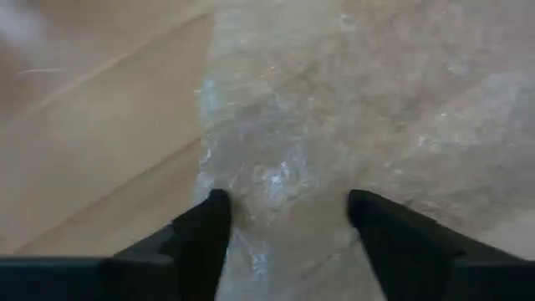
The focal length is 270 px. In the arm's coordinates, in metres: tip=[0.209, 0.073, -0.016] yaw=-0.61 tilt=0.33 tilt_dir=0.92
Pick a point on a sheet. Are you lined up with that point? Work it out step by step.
Sheet: at (284, 150)
Where the gripper would land: (294, 200)
Offset right in the picture: about -0.005 m
Offset up in the picture: about 0.021 m
Picture right, in the arm's axes = (cos(yaw), sin(yaw)) = (cos(-0.61), sin(-0.61)) = (0.820, -0.573)
Picture up, in the arm's axes = (-sin(yaw), cos(yaw)) = (0.573, 0.820)
Move = offset right * picture right + offset up * picture up = -0.005 * (0.820, -0.573) + 0.021 * (0.573, 0.820) = (0.008, 0.020) m
Target = tip + move = (0.209, 0.073) + (0.008, 0.020) = (0.217, 0.093) m
Length of the move = sqrt(0.008^2 + 0.020^2) = 0.022 m
Lined up (within 0.02 m)? 0.022 >= 0.02, so no
